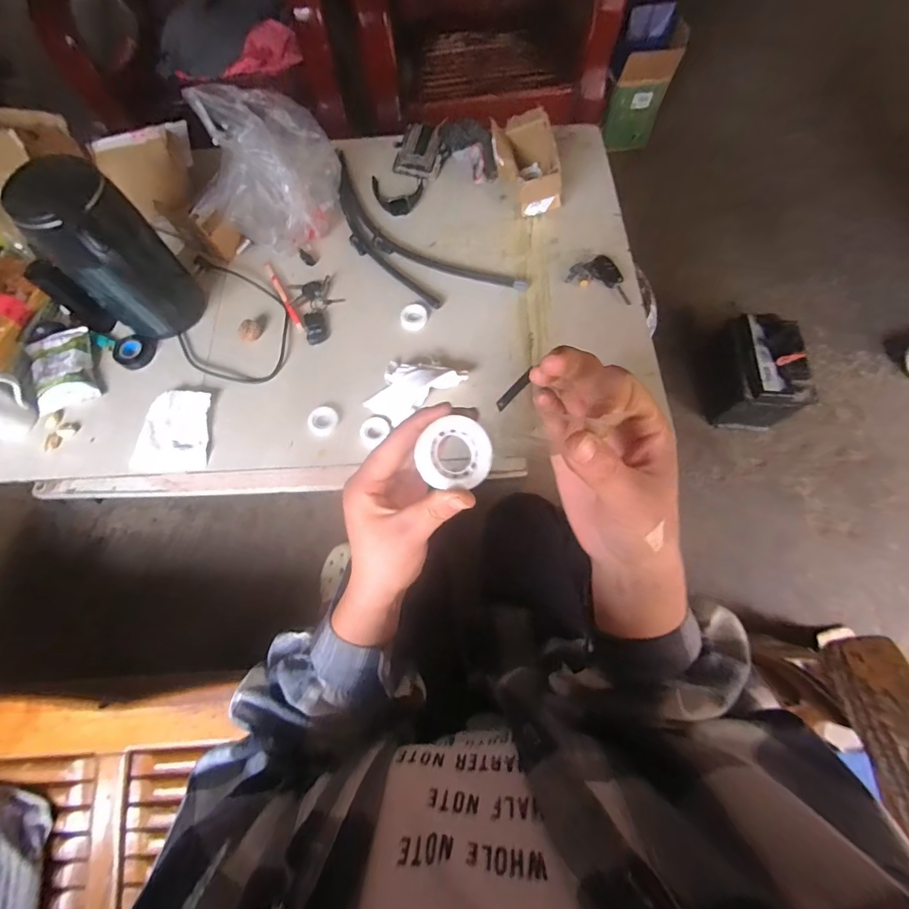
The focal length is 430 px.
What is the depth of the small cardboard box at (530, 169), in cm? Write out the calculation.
Edge pixels: (517, 114), (540, 215)
Real size ≈ 19.4 cm
Size in pixels = √((540 - 517)² + (215 - 114)²) = 104 px
Depth = focal length · real size / size in pixels = 430 · 19.4 / 104 = 80.2 cm
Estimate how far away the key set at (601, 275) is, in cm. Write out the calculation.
Edge pixels: (565, 278), (630, 302)
Real size ≈ 12.5 cm
Size in pixels = √((630 - 565)² + (302 - 278)²) = 69 px
Depth = focal length · real size / size in pixels = 430 · 12.5 / 69 = 77.9 cm
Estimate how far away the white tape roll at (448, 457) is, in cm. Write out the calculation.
Edge pixels: (413, 452), (493, 452)
Real size ≈ 5.2 cm
Size in pixels = 493 - 413 = 80 px
Depth = focal length · real size / size in pixels = 430 · 5.2 / 80 = 27.9 cm
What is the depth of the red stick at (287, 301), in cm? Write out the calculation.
Edge pixels: (266, 263), (302, 330)
Real size ≈ 14.4 cm
Size in pixels = √((302 - 266)² + (330 - 263)²) = 76 px
Depth = focal length · real size / size in pixels = 430 · 14.4 / 76 = 81.5 cm
